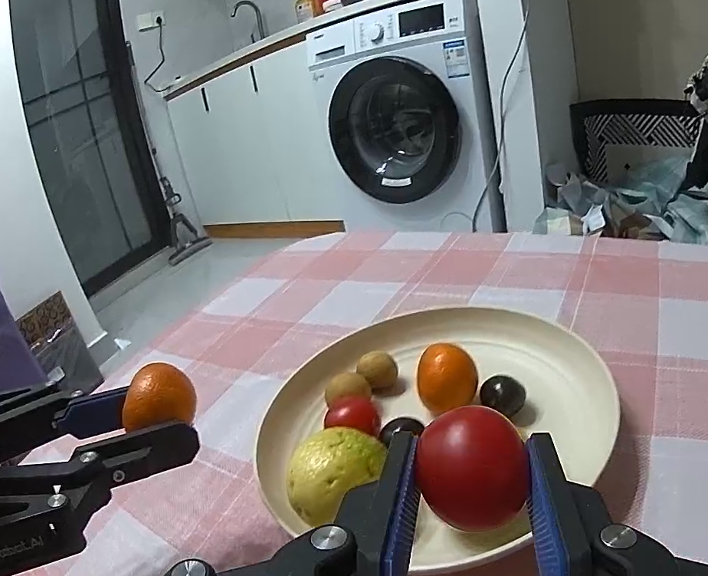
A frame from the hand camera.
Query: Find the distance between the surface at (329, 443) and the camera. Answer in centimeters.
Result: 20.0 cm
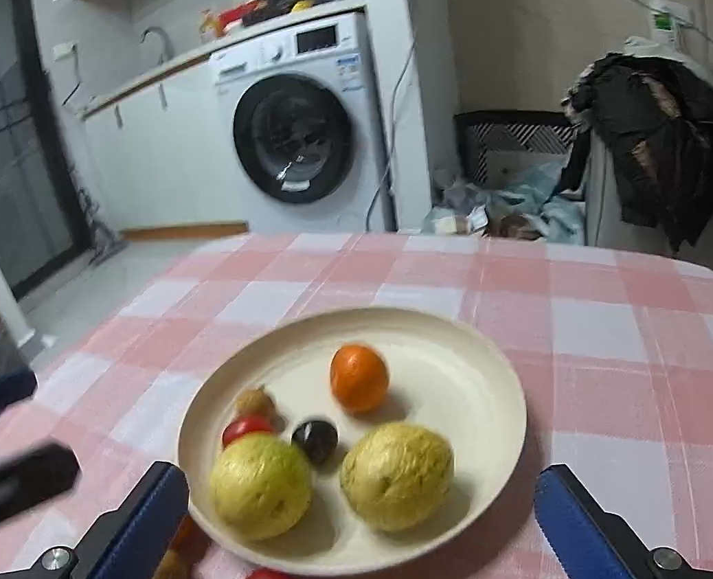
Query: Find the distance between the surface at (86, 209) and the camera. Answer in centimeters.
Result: 217.4 cm
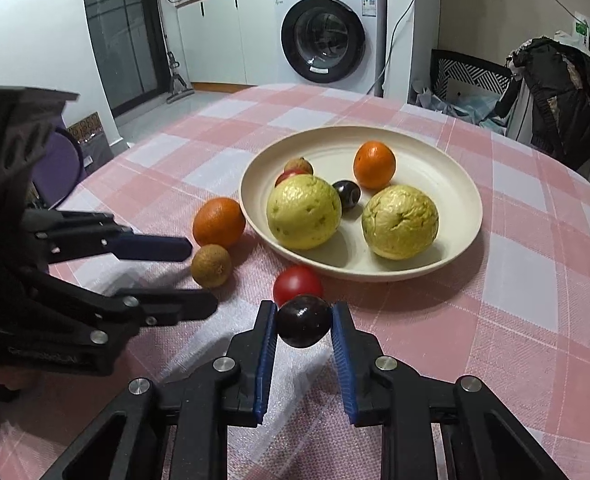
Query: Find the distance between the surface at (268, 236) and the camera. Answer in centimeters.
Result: 19.2 cm
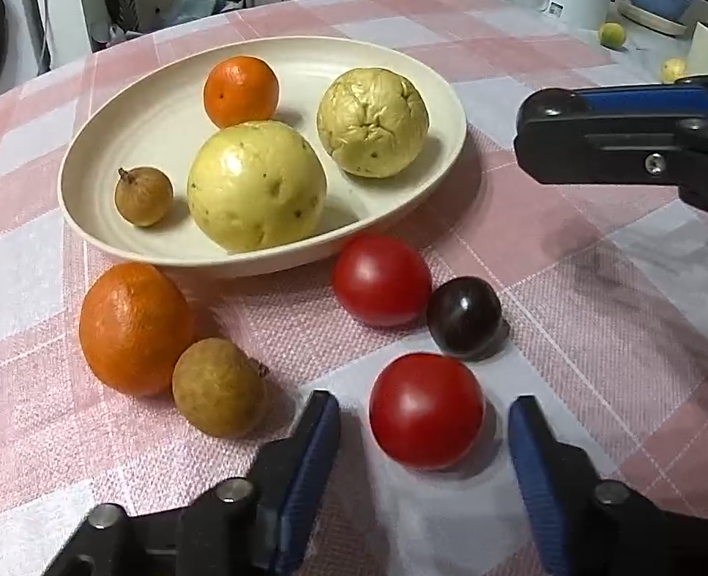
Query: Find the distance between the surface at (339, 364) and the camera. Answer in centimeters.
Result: 14.7 cm
